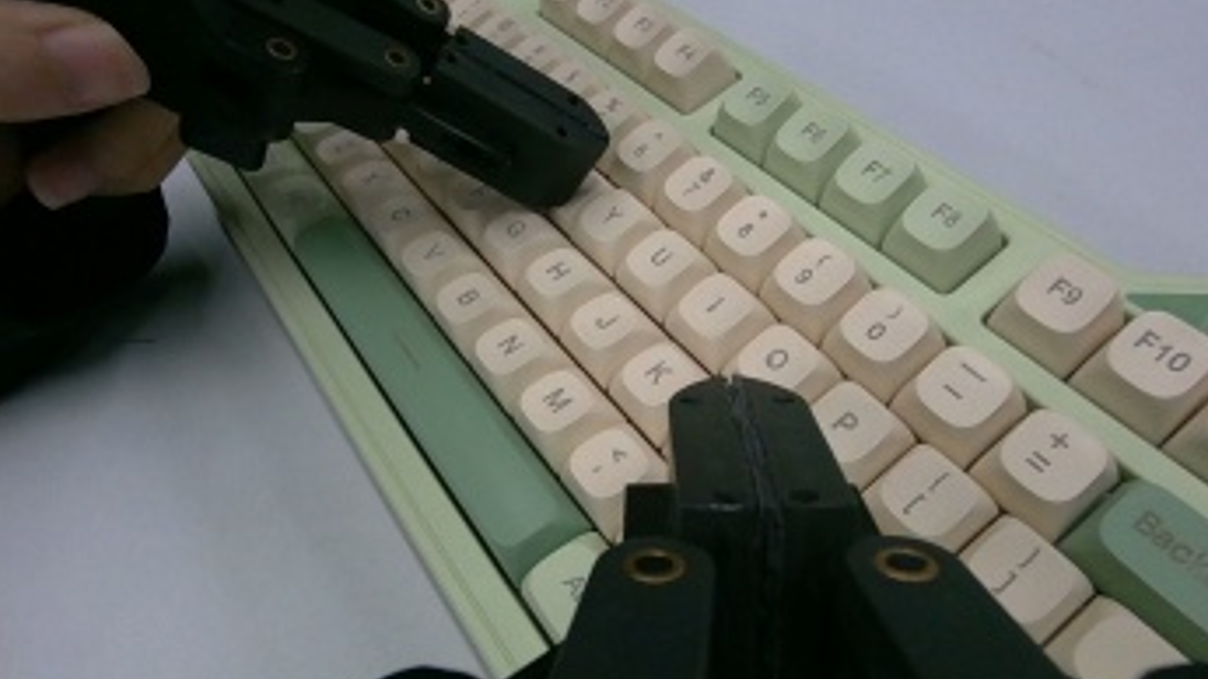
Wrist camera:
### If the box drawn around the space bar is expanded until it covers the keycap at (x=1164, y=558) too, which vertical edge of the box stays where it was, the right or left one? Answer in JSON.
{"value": "left"}

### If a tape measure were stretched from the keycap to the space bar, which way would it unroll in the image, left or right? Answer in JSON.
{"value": "left"}

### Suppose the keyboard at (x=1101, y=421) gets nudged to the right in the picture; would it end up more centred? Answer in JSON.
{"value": "no"}

